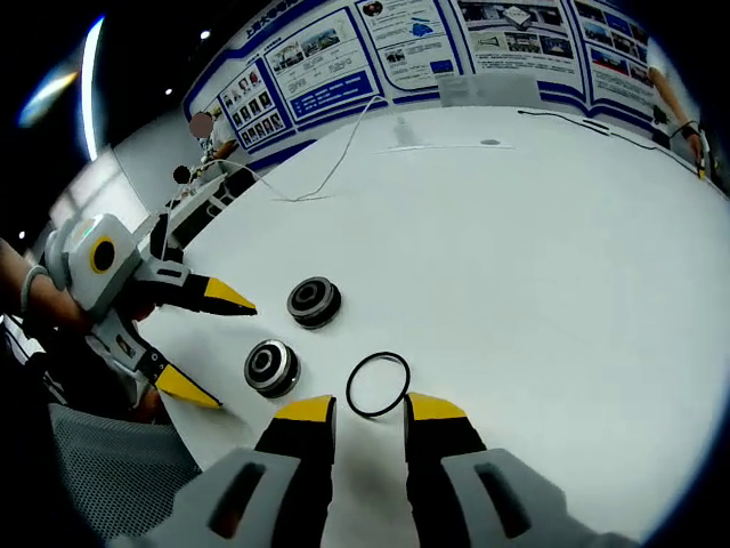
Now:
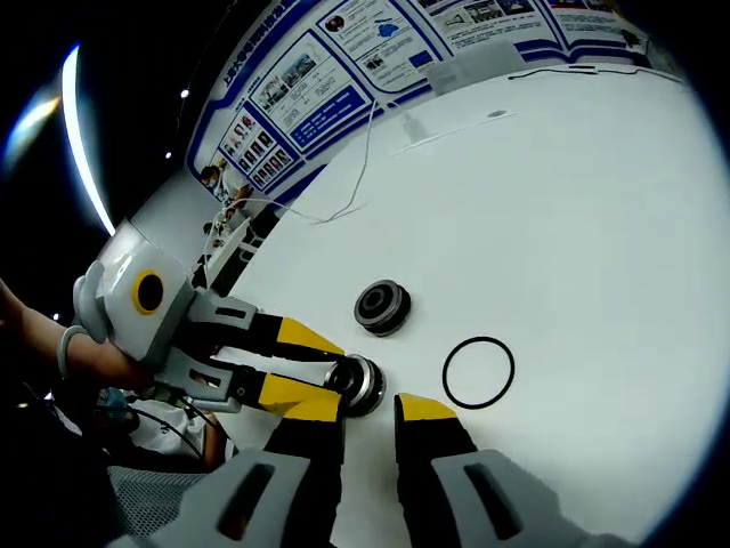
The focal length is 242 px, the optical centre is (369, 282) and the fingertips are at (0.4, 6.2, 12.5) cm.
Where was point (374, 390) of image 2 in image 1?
[288, 376]
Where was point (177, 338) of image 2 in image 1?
[118, 299]
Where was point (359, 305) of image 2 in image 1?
[293, 296]
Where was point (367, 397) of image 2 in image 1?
[280, 382]
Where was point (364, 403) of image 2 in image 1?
[276, 386]
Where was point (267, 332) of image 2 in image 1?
[197, 289]
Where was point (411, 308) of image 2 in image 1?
[339, 309]
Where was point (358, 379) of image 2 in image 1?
[275, 363]
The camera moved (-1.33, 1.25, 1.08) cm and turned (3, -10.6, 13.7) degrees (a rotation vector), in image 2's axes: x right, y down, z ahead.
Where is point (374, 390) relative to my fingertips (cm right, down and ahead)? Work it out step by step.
In image 1: (288, 376)
Lens distortion: too large to triangulate
Depth ≈ 14.1 cm
Right of the camera ≈ 0.3 cm
Down from the camera ≈ 6.8 cm
From the fingertips = (right, down, depth) − fingertips = (0.3, 6.8, 14.1) − (0.4, 6.2, 12.5) = (-0.1, 0.6, 1.6) cm
Would closing now pinch that exact spot? no
